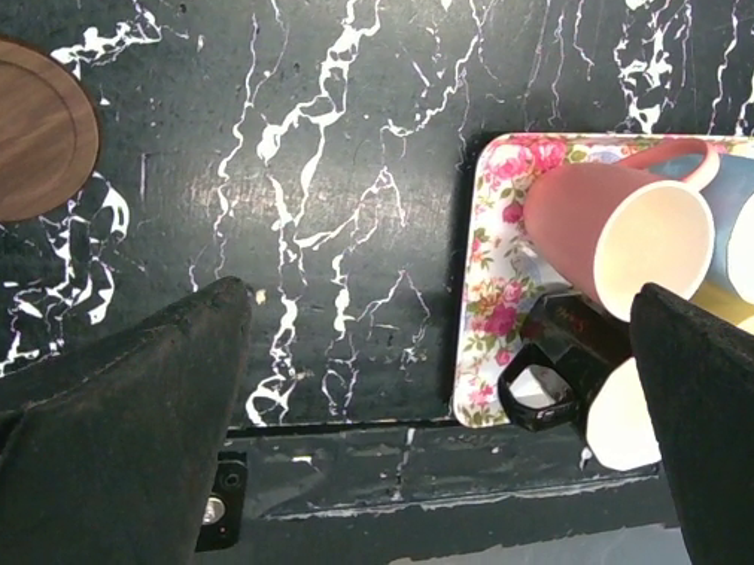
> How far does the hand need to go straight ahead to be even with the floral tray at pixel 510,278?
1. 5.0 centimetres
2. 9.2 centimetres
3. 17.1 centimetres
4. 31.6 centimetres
3
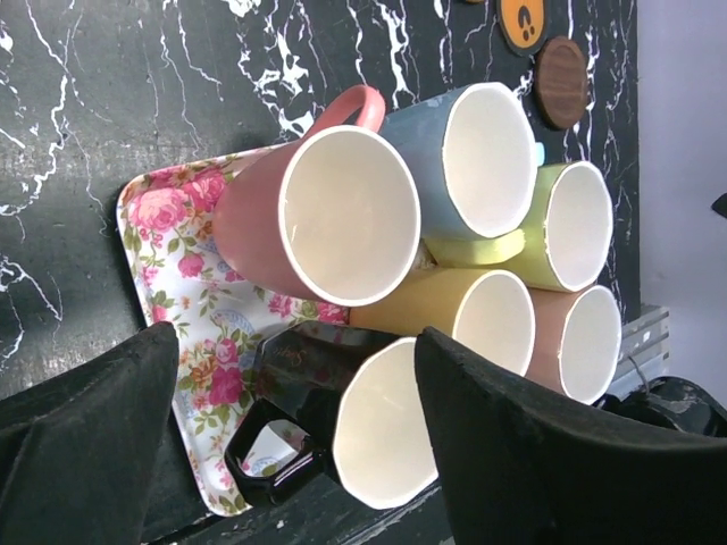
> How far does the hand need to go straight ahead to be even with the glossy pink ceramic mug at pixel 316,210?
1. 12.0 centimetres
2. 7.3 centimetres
1
